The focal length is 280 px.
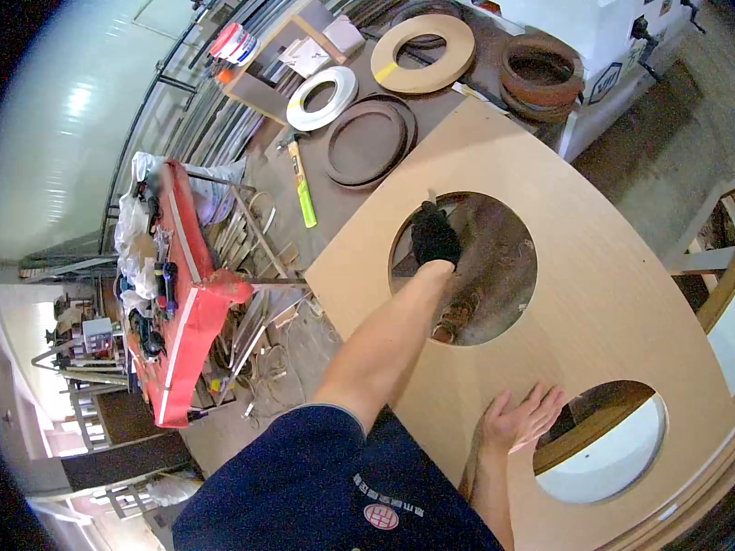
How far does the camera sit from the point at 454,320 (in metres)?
1.252

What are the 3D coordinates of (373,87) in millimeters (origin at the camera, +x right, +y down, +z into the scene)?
(5, -490, 624)

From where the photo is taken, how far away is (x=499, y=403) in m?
0.420

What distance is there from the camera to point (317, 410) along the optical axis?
26.6cm

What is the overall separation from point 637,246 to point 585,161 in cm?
71.2

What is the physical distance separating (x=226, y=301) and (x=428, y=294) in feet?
3.254

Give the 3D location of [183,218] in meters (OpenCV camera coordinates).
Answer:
(-0.860, -0.260, 1.097)

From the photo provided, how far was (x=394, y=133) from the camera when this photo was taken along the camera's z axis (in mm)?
600

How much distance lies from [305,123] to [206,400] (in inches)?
83.30

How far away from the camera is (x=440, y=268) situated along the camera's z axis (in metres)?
0.429

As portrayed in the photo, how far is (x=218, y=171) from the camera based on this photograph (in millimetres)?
1934

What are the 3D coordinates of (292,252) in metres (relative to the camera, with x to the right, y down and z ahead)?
(-0.452, -0.139, 1.669)

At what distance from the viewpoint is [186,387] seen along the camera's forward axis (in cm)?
134.4

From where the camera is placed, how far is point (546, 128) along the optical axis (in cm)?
54.9

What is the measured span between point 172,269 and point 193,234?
189mm

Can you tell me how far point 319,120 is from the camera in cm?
69.2

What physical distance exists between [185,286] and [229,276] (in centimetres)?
19.8
